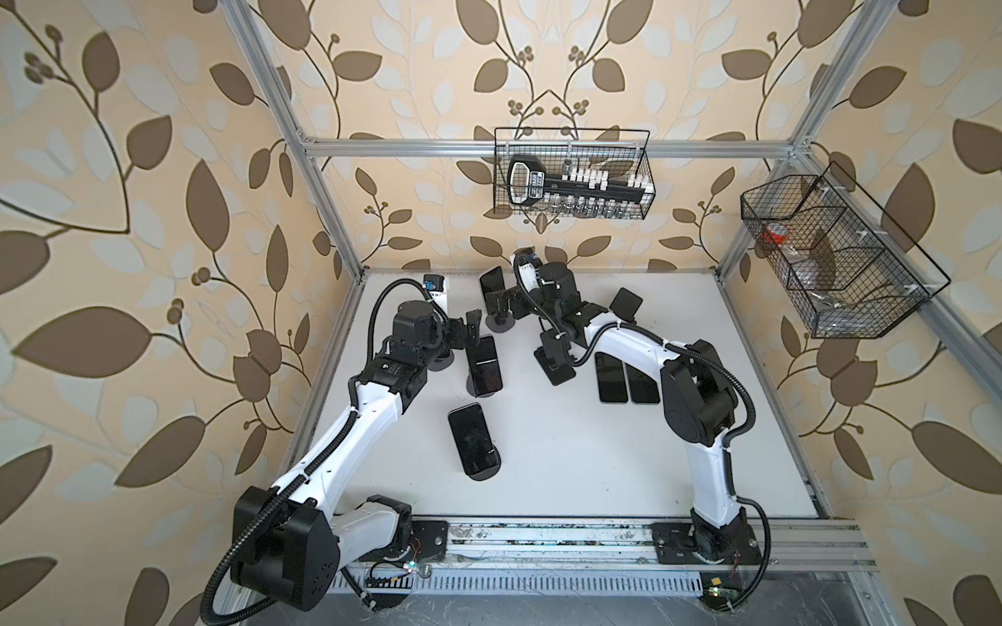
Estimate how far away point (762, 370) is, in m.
1.059
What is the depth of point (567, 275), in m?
0.734
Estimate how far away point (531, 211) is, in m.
1.130
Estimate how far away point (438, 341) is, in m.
0.638
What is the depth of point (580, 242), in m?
1.185
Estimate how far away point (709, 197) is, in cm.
106.2
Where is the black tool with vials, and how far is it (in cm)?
(580, 190), 85.6 cm
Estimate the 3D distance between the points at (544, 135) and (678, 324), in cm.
63.5
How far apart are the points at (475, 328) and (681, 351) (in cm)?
36.1
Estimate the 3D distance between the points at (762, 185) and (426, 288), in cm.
75.6
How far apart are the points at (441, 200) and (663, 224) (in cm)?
64.4
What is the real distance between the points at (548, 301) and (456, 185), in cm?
48.6
